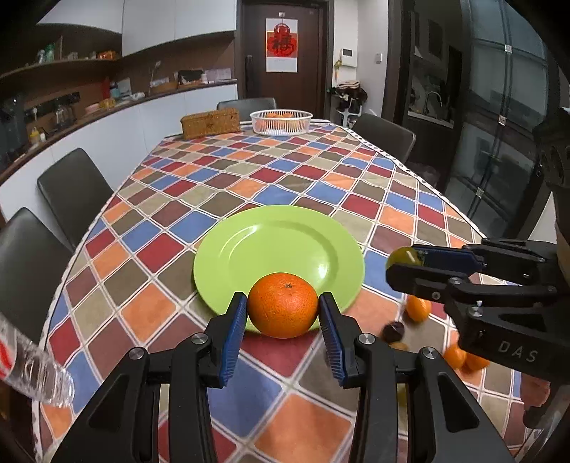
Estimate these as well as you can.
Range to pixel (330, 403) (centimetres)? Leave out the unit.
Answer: 16.0
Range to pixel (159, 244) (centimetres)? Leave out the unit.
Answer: 31.9
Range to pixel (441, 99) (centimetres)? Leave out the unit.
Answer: 183.4
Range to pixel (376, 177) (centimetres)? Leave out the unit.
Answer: 51.0
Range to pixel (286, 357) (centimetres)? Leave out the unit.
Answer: 19.8
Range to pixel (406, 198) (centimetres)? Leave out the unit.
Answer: 43.8
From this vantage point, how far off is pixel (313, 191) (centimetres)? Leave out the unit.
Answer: 43.9
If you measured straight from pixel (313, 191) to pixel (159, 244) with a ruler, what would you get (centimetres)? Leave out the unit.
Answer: 30.9
